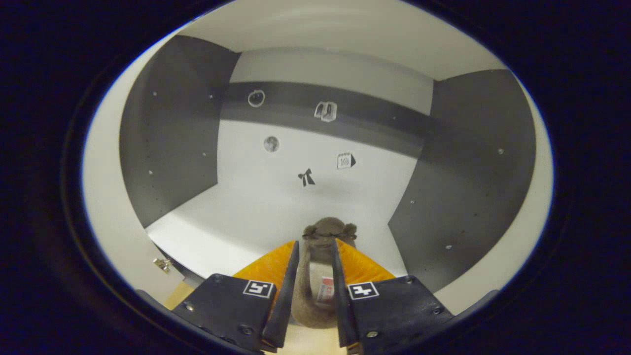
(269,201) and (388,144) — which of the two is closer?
(388,144)

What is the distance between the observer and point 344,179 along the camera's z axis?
1.154 ft

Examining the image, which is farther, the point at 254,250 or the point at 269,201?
the point at 269,201

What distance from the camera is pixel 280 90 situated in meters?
0.286

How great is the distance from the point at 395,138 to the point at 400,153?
37 millimetres

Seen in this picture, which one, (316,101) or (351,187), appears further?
(351,187)

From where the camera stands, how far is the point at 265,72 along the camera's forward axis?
265mm

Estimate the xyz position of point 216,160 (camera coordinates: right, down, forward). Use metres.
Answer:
(-0.271, -0.064, 0.363)

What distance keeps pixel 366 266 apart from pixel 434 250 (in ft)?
0.545

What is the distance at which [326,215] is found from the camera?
39.5 cm

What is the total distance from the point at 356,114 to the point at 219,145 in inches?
13.61

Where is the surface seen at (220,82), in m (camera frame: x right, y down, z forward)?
(-0.227, -0.268, 0.248)

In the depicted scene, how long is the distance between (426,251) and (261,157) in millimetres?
405

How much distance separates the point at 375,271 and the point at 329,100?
32.8 cm

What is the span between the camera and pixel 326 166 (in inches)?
13.64

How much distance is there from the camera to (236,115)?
12.37 inches

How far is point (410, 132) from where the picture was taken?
281 mm

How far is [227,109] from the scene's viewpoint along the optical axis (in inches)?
12.06

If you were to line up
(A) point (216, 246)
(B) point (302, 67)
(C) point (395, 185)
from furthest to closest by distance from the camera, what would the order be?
(C) point (395, 185)
(B) point (302, 67)
(A) point (216, 246)

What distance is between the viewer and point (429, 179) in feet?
0.799

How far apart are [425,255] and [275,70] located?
509 millimetres

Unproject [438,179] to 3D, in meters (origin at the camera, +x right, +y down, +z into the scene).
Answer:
(0.213, -0.004, 0.211)

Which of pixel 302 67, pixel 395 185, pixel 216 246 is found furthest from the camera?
pixel 395 185
